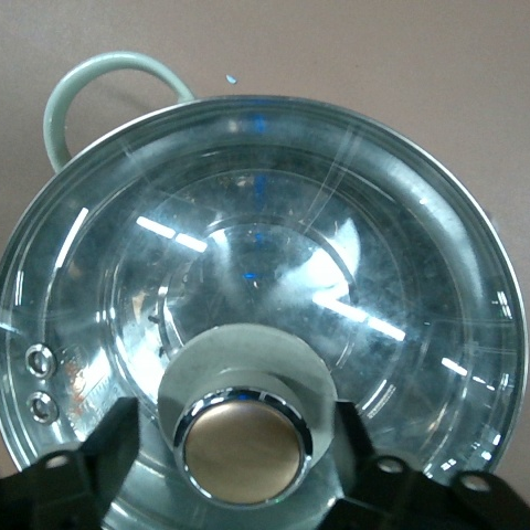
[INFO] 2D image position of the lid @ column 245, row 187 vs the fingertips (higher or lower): higher
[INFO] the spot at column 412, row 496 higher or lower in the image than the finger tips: lower
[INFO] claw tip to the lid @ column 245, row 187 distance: 11.7 cm
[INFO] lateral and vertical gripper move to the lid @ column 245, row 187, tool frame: 0.1 cm right, 9.9 cm up
